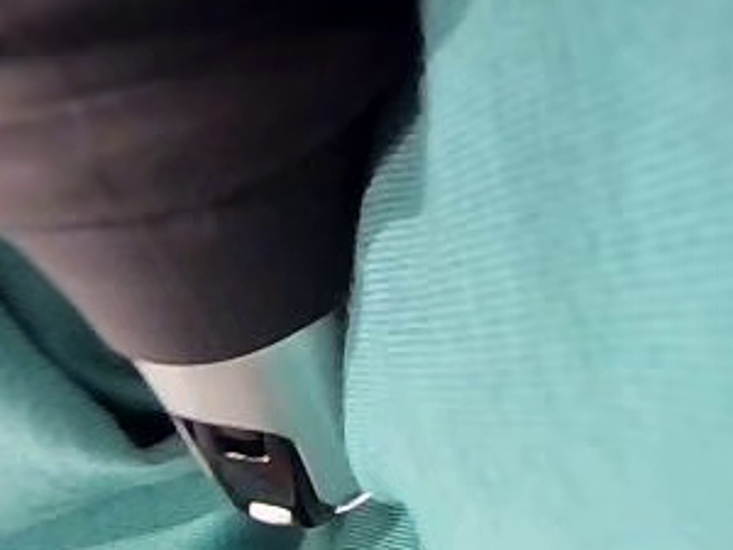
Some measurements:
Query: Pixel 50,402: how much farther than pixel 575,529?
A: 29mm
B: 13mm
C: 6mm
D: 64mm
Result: A
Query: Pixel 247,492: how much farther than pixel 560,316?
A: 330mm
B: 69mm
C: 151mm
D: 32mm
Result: D
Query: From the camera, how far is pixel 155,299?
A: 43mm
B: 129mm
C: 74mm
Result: C
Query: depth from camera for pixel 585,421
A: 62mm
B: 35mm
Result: A
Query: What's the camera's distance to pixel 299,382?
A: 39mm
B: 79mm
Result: B
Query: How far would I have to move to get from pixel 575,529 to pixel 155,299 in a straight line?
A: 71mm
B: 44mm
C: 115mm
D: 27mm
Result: B
